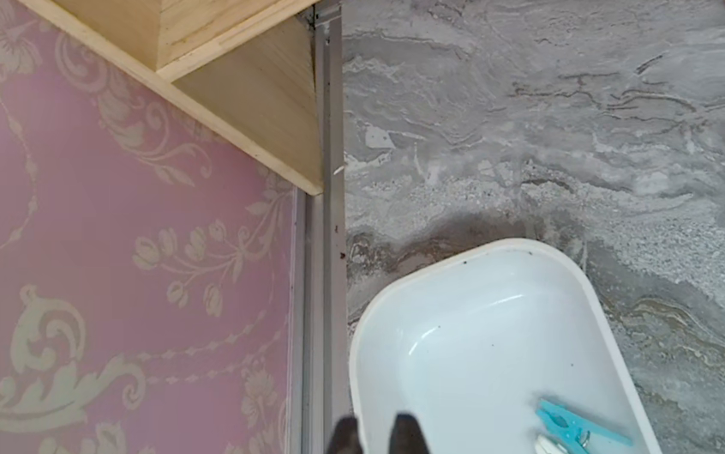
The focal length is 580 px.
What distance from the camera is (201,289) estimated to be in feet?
1.543

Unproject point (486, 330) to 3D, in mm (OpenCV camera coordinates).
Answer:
(89, 65, 429)

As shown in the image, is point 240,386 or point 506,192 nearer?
point 506,192

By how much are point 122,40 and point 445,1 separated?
0.312 metres

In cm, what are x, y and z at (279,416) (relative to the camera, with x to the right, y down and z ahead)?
(-7.0, 14.6, 53.5)

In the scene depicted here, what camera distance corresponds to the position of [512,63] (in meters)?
0.489

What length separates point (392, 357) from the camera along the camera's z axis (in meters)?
0.437

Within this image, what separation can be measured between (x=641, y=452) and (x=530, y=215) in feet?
0.516

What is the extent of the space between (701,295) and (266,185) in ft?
1.239

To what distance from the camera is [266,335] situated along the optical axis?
534 millimetres

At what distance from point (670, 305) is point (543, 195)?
0.110m

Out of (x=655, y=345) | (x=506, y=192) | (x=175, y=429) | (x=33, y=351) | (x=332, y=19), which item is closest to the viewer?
(x=33, y=351)

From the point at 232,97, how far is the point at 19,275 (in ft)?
0.643

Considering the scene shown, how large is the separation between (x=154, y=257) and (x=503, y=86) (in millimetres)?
307

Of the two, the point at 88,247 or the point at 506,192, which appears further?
the point at 506,192

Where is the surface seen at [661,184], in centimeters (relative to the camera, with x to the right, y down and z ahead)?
(21.2, -3.0, 40.4)

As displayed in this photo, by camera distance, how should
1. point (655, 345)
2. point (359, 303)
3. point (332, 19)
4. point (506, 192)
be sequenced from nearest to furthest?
point (655, 345) → point (506, 192) → point (359, 303) → point (332, 19)

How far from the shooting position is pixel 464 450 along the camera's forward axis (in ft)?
1.361

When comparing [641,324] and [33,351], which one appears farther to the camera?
[641,324]

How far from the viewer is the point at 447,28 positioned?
0.533 m

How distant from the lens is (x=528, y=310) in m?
0.419

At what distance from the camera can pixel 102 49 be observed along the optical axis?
14.30 inches

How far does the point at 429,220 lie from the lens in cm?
48.2
